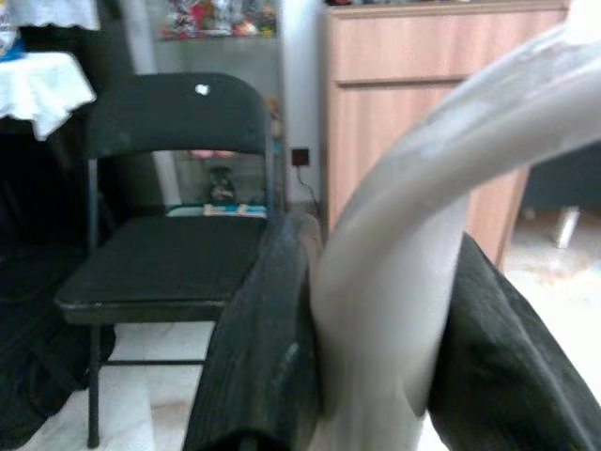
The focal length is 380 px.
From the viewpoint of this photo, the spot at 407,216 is 2.5 inches away.
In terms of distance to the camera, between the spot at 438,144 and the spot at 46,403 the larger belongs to the spot at 46,403.
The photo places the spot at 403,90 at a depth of 37.3 inches.
